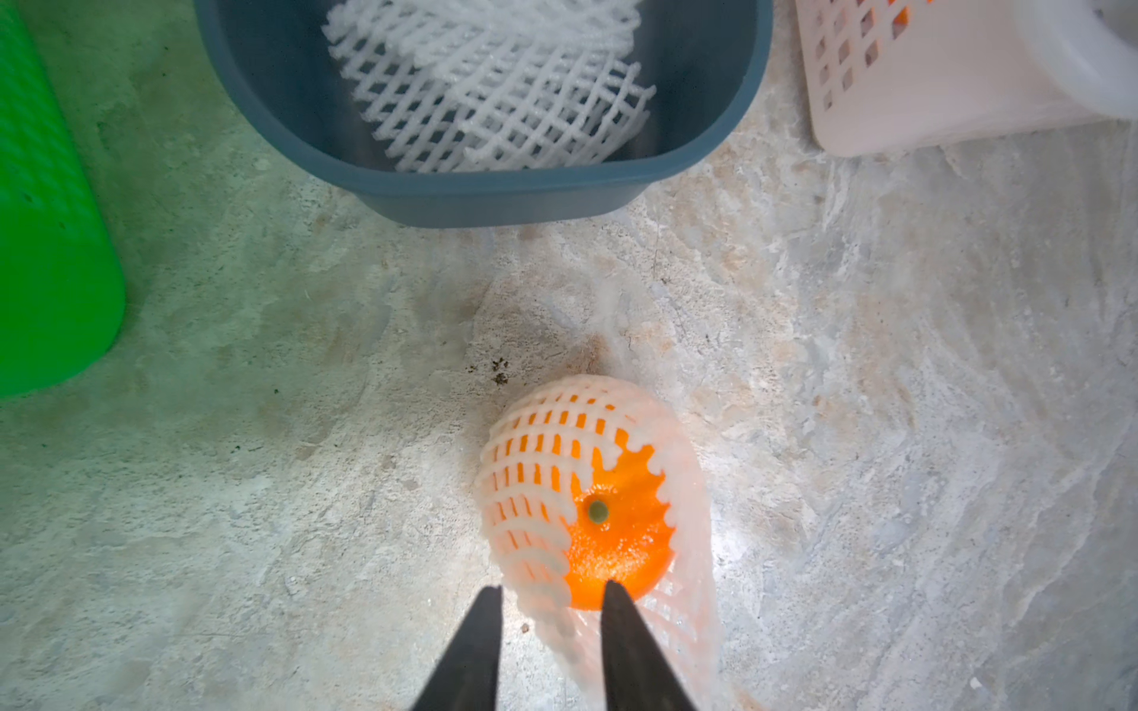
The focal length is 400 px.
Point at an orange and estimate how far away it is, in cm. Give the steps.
Position in the image: (622, 534)
Endpoints: (577, 518), (664, 523)
Size in pixels = √((664 - 577)² + (523 - 518)²) = 87 px
Physical size ≈ 2.7 cm
Depth = focal length × physical size / size in pixels = 400 × 2.7 / 87 = 12.4 cm
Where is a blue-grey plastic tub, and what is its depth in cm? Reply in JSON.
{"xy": [701, 53], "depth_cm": 14.6}
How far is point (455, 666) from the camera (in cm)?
6.7
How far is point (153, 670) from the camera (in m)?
0.159
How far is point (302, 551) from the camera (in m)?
0.165
